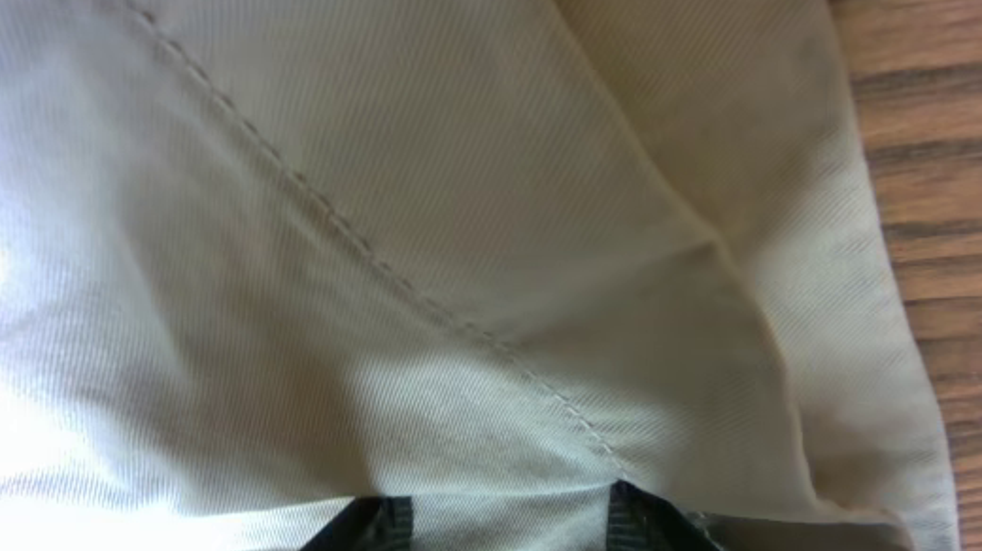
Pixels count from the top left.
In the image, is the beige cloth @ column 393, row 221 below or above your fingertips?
Above
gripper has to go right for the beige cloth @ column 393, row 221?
No
